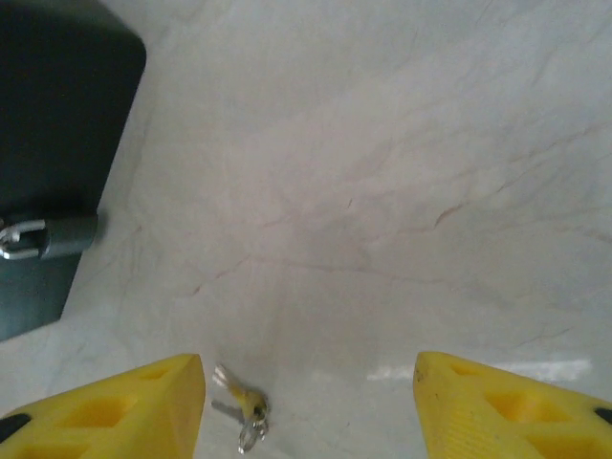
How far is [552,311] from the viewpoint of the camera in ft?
0.408

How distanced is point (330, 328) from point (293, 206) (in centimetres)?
5.8

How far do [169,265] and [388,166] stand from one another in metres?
0.141

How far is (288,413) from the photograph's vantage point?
0.633 feet

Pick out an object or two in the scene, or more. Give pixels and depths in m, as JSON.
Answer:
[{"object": "padlock", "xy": [60, 236], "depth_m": 0.219}, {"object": "black box", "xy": [57, 124], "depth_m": 0.183}]

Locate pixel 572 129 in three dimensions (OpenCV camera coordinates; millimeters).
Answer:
(82, -31, 113)

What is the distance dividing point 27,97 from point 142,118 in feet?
0.177

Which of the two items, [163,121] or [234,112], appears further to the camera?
[163,121]

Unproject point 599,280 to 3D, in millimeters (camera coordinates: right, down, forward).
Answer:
(93, 16, 116)

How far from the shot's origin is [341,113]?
14.9 centimetres

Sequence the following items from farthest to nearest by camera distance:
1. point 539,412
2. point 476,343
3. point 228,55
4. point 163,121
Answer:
point 163,121
point 228,55
point 476,343
point 539,412

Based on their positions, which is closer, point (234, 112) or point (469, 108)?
point (469, 108)

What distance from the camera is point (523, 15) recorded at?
114 millimetres

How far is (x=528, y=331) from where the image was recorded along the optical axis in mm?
129

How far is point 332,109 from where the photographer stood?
0.150m

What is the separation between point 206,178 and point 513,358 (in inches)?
6.12

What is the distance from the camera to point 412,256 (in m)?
0.145

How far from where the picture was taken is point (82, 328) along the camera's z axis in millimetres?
284
